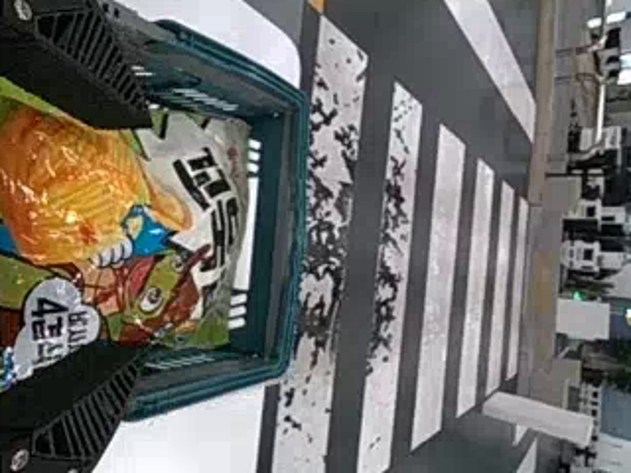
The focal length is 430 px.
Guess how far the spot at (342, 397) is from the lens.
about 83.1 in
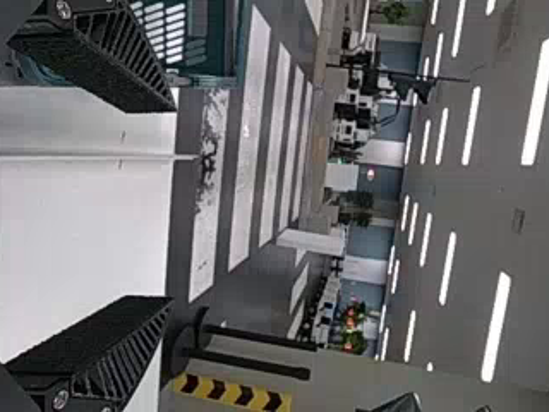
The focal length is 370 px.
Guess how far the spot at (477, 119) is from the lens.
about 217.7 in
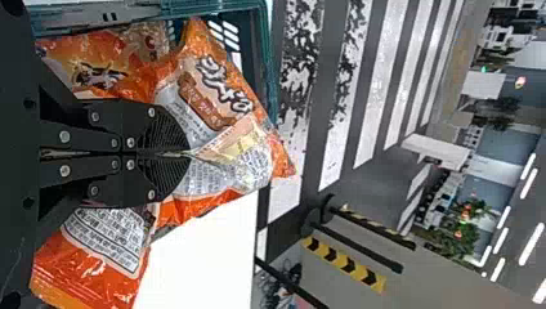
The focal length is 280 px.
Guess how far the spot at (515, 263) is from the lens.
about 232.4 in
